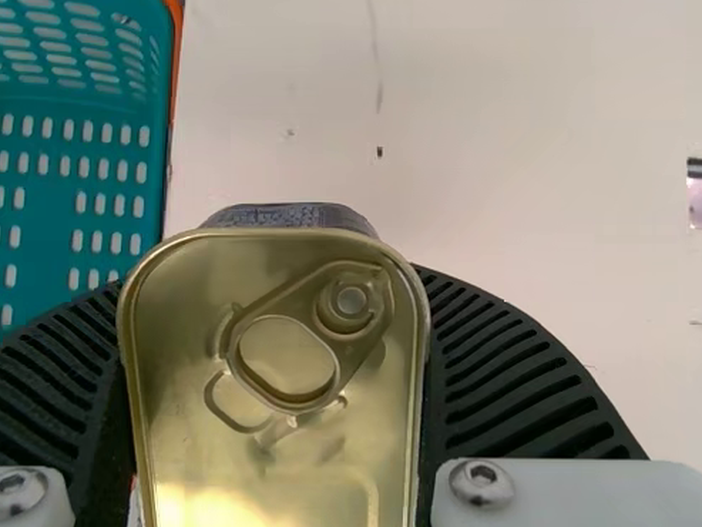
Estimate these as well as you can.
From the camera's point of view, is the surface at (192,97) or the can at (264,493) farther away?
The surface at (192,97).
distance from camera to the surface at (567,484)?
67 millimetres.
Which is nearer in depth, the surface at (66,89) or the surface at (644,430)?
The surface at (644,430).
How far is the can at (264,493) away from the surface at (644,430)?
348 millimetres.
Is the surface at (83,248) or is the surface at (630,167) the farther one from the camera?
The surface at (83,248).
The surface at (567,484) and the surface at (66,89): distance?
582 millimetres.
